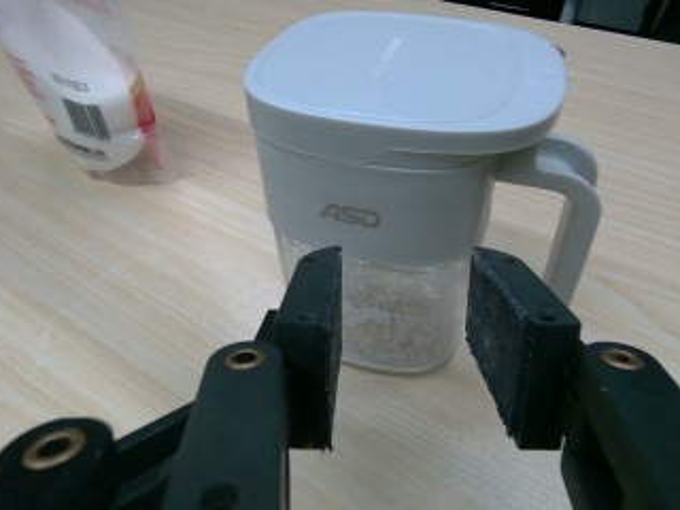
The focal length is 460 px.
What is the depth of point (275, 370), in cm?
6.6
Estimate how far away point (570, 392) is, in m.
0.073
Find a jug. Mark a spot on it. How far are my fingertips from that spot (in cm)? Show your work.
Where the fingertips would meet: at (403, 281), depth ~ 11.2 cm
Jug: at (411, 160), depth ~ 11.7 cm
Ahead = object depth - fingertip depth = 11.7 - 11.2 = 0.5 cm
Right of the fingertips ~ 0.2 cm
Down from the fingertips ~ -3.0 cm
Distance = sqrt(ahead**2 + right**2 + down**2) = sqrt(0.5**2 + 0.2**2 + (-3.0)**2) = 3.0 cm
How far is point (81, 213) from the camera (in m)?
0.261
